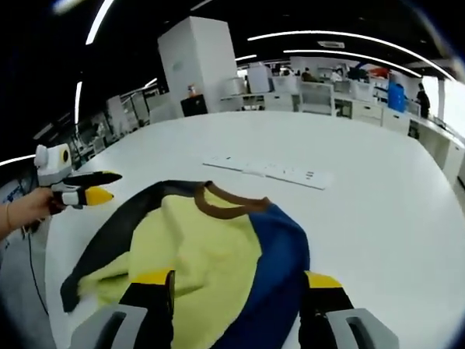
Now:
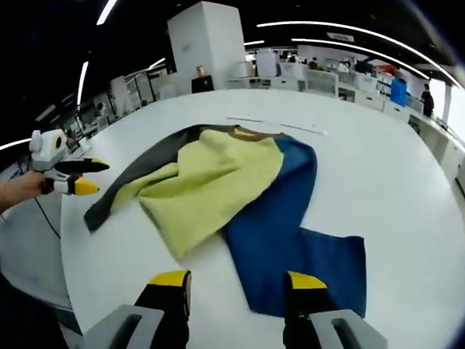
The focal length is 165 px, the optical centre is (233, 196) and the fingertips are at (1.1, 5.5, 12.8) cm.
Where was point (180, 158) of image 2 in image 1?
[133, 245]
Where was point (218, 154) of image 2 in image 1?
[175, 250]
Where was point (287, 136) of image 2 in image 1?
[270, 207]
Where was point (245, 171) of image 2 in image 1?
[210, 293]
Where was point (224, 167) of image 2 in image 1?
[183, 282]
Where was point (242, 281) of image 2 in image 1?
out of view
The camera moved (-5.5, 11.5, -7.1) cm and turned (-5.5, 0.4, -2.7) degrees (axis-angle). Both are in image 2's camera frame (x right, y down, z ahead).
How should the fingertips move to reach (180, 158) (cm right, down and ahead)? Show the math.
Match in image 1: (133, 245)
Lens distortion: too large to triangulate
Estimated depth ≈ 27.5 cm
Right of the camera ≈ -9.4 cm
Down from the camera ≈ -6.7 cm
Offset = (right, down, depth) - fingertips = (-9.4, -6.7, 27.5) - (1.1, 5.5, 12.8) = (-10.5, -12.2, 14.7) cm
Between the fingers? no
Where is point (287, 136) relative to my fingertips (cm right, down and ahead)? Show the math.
Match in image 1: (270, 207)
Lens distortion: too large to triangulate
Estimated depth ≈ 29.3 cm
Right of the camera ≈ 10.4 cm
Down from the camera ≈ -11.6 cm
Offset = (right, down, depth) - fingertips = (10.4, -11.6, 29.3) - (1.1, 5.5, 12.8) = (9.3, -17.1, 16.5) cm
Between the fingers? no
